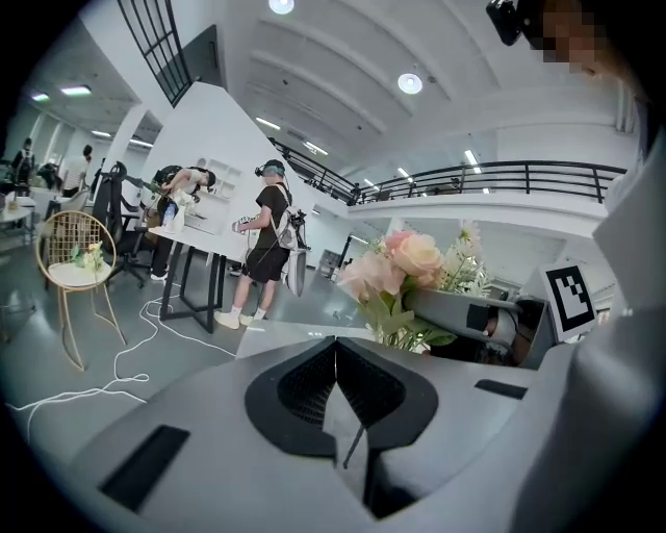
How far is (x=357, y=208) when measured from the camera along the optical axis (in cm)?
526.5

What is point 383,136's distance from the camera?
5200 millimetres

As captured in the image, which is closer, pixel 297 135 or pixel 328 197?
pixel 328 197

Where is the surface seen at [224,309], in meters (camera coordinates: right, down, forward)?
(-1.270, 0.537, 1.561)

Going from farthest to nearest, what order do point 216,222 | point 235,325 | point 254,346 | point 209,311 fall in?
point 216,222 > point 235,325 > point 209,311 > point 254,346

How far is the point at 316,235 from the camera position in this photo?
6.561 metres

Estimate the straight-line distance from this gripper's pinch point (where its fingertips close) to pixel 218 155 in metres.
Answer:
3.895

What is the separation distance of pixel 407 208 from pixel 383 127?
14.058 feet

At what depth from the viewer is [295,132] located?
6038mm

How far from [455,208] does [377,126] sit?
16.605 feet

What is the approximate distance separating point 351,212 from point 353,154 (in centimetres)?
369.3

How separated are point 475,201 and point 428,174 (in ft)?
5.865

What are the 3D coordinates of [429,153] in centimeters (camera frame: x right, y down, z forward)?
(380.1, -441.0, 498.7)

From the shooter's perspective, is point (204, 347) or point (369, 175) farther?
point (369, 175)

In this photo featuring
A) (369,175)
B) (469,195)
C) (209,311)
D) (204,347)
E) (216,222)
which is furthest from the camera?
(369,175)

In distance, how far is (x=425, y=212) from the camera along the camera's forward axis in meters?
3.036

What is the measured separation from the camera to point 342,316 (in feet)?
10.103

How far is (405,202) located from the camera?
348.7 centimetres

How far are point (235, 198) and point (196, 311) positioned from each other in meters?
2.431

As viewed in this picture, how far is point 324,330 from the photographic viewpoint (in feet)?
1.795

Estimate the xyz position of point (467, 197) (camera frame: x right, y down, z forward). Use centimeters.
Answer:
(239.8, -119.1, 220.6)

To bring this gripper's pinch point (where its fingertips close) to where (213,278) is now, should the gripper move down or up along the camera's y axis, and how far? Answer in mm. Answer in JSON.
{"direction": "down", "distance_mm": 69}

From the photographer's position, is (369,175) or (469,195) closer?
(469,195)

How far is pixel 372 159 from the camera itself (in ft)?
19.207

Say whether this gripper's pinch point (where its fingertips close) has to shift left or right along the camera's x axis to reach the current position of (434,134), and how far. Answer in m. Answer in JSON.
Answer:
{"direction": "right", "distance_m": 2.991}

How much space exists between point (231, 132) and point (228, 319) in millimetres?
3531

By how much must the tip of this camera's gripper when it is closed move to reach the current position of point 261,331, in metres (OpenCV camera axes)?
(-0.214, 0.141, 0.293)
